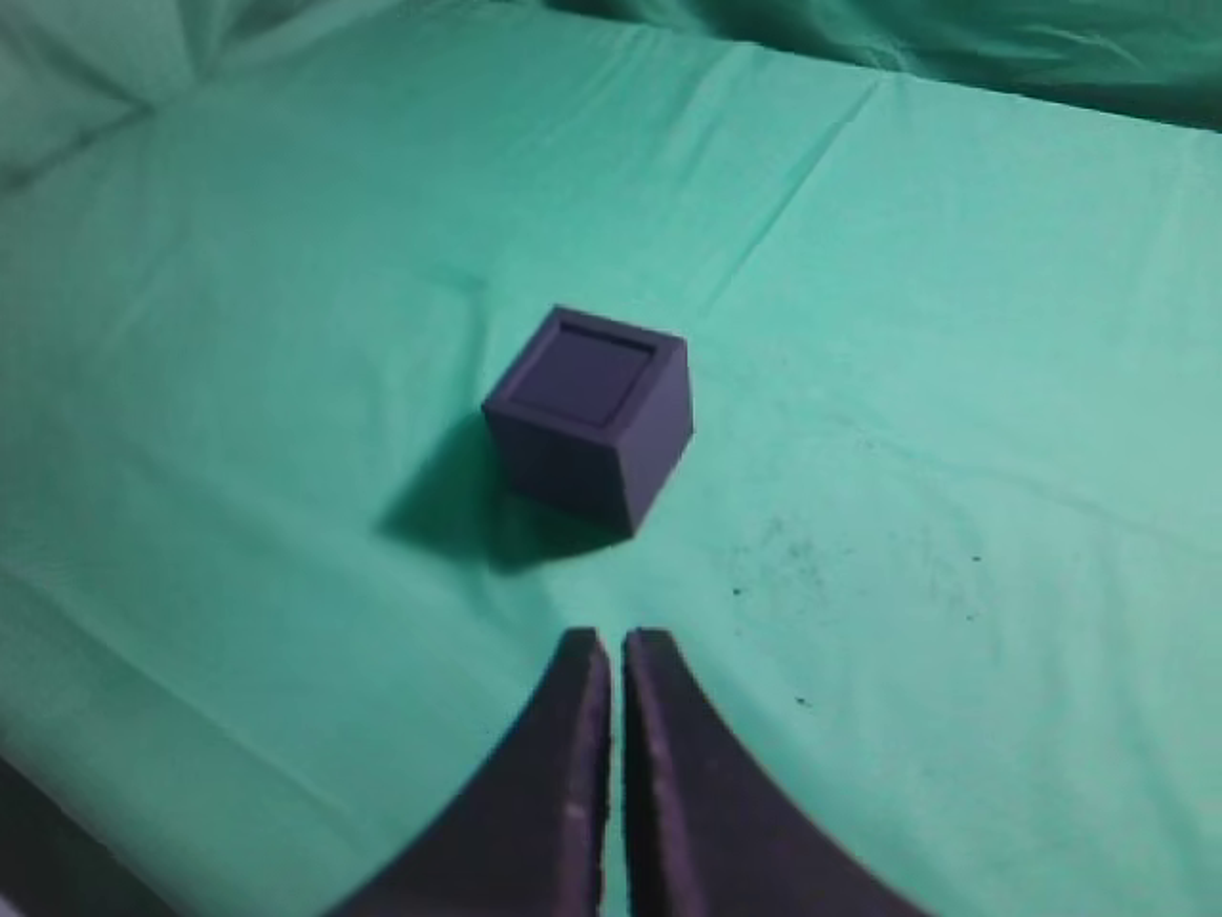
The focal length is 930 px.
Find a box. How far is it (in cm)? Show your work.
Position in the image: (589, 417)
Edge pixels: (551, 504), (628, 325)
Apparent span = sqrt((628 - 551)**2 + (504 - 325)**2) = 195 px
Physical span ~ 10.6 cm
Distance = focal length * physical span / apparent span = 930 * 10.6 / 195 = 50.6 cm
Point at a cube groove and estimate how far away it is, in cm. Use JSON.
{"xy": [589, 369], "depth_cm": 48.2}
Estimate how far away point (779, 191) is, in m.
0.69
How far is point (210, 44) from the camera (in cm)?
90.7
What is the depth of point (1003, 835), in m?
0.39
